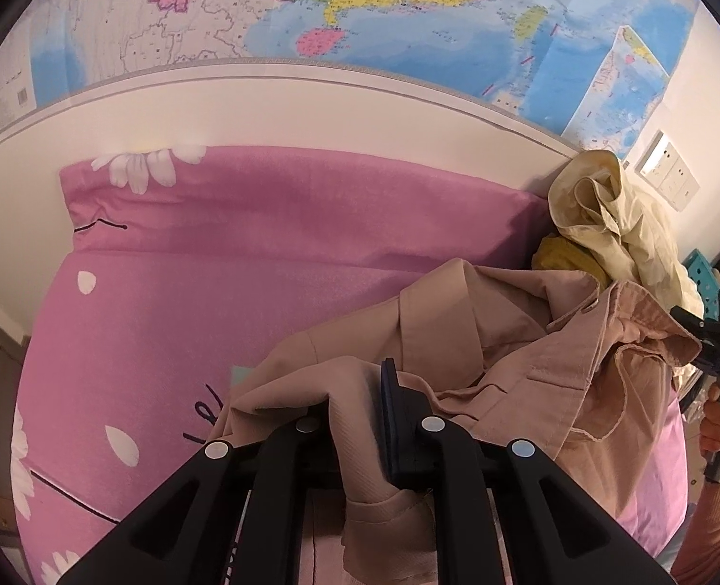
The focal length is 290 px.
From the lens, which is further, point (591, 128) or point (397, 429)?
point (591, 128)

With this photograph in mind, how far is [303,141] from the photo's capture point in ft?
0.821

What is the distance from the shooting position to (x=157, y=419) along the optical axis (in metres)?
0.161

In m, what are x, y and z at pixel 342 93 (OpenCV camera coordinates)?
(-0.016, -0.174, 0.215)

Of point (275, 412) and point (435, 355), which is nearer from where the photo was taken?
point (275, 412)

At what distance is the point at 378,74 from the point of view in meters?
0.200

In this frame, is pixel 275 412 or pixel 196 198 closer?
pixel 275 412

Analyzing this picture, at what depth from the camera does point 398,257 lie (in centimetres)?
33.7

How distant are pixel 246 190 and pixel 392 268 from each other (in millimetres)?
185

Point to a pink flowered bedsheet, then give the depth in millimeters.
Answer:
(174, 297), 219 millimeters

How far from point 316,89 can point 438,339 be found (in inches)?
9.12

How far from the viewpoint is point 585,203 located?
242 mm

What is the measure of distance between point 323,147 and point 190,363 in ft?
0.742

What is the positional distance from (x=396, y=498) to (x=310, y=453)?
0.028 m

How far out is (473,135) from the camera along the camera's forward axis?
0.256 metres

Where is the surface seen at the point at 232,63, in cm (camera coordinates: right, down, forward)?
(-10.5, -18.7, 16.8)

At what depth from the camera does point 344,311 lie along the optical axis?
0.808ft

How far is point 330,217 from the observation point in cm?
30.0

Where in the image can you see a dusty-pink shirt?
(485, 348)

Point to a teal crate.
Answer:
[704,282]
